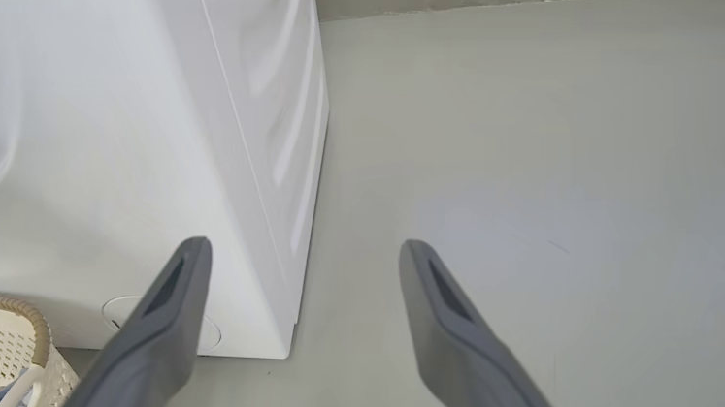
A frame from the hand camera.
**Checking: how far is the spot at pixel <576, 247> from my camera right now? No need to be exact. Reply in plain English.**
The spot at pixel <576, 247> has a depth from the camera of 54 centimetres.

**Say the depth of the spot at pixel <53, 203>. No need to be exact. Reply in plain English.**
The spot at pixel <53, 203> is at a depth of 29 centimetres.

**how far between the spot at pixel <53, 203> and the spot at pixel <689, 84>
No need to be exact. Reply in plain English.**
The actual distance between the spot at pixel <53, 203> and the spot at pixel <689, 84> is close to 79 centimetres.

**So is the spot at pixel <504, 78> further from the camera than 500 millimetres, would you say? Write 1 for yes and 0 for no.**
1

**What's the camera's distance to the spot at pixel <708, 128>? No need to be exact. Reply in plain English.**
The camera sees the spot at pixel <708, 128> at a depth of 65 centimetres.

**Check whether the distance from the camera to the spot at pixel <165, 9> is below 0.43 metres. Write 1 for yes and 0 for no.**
1

